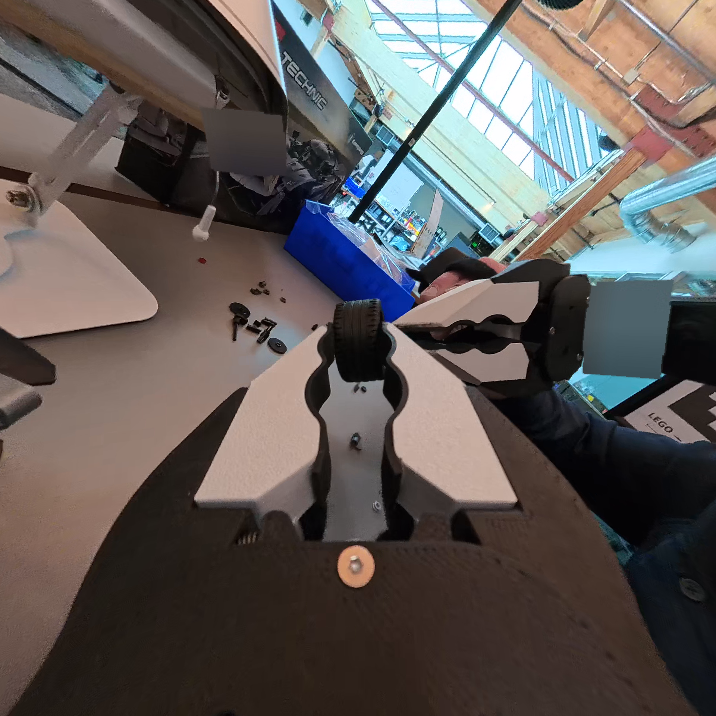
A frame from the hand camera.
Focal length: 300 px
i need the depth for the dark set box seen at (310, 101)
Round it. 0.45 meters
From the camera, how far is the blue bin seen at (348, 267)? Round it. 0.59 meters
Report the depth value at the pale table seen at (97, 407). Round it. 0.18 meters
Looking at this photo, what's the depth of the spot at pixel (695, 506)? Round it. 0.32 meters
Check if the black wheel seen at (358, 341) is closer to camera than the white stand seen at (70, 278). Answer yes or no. yes
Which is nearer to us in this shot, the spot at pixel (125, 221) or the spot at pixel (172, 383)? the spot at pixel (172, 383)
